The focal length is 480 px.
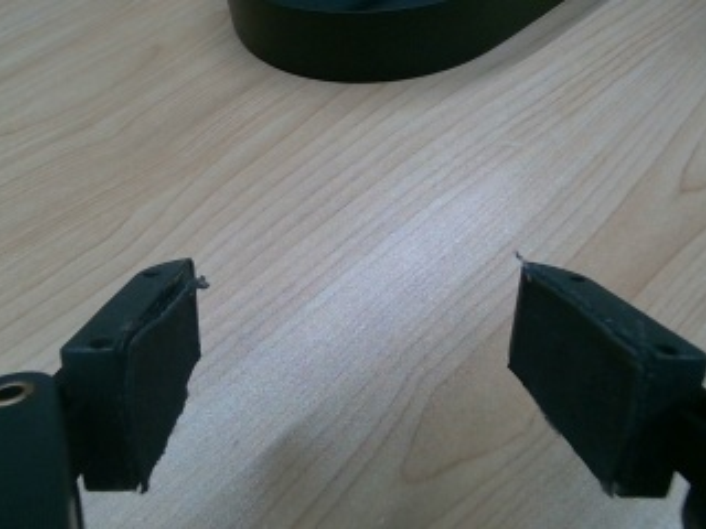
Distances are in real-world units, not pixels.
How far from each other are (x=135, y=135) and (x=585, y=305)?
0.186 meters

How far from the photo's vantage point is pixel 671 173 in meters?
0.168

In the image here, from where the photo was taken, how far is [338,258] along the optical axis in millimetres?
156

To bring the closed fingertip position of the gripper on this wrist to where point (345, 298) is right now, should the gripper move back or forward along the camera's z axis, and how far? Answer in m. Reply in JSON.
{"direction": "forward", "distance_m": 0.034}

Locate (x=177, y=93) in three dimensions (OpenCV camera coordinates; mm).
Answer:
(-80, -78, 211)

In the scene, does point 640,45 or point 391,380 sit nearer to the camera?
point 391,380

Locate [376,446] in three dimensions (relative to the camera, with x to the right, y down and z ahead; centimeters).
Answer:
(0.6, 4.7, 12.4)

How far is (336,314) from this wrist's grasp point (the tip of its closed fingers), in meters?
0.033

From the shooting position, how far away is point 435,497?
117 millimetres

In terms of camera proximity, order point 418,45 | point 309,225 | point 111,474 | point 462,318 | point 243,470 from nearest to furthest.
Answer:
1. point 111,474
2. point 243,470
3. point 462,318
4. point 309,225
5. point 418,45

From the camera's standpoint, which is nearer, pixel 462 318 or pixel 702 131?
pixel 462 318

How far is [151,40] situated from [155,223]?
12.6cm

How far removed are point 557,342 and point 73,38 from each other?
28.1 centimetres

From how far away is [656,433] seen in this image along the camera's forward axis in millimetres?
71

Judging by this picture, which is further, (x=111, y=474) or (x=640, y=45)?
(x=640, y=45)

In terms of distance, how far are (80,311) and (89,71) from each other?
14.2cm

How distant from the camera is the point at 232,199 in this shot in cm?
17.4

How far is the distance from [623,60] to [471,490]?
0.589 ft

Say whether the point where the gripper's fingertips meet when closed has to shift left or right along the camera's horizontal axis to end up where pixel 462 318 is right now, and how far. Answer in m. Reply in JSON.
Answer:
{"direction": "right", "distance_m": 0.032}

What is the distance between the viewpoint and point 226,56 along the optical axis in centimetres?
22.4

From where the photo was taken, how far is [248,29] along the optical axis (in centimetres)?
21.3

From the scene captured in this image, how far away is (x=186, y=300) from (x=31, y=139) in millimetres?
170

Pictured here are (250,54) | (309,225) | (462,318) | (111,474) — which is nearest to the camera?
(111,474)

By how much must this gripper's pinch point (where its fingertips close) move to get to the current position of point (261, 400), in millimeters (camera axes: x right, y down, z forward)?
(-25, 30, 18)

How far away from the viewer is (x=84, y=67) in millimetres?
229

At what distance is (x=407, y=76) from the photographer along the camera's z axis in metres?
0.203

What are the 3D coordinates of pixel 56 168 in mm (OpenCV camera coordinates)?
(-124, -40, 189)
